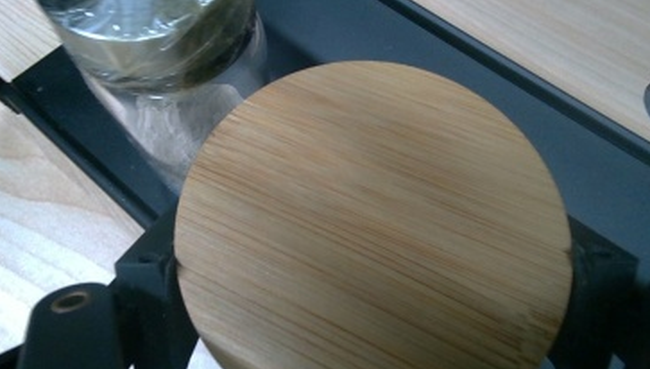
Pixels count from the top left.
What depth would a depth sensor at the camera report for the point at (346, 172)?
About 6.3 cm from the camera.
I need to know if the point at (471, 22) is closer than 45 cm to the camera.
yes
The point at (629, 192) is how far from the camera?
The point at (629, 192) sits about 20.2 cm away.
Is the point at (299, 128) less than 10 cm away from where the picture was taken?
yes
The point at (122, 54) is less than 5 cm from camera, true?
no
i need the depth for the point at (552, 15)
It's roughly 26.2 cm from the lens.
Along the viewing direction, how far away is the point at (111, 255)?
Approximately 19.0 cm.
So how far is the point at (471, 22) from the point at (122, 54)?
Around 23.1 cm.
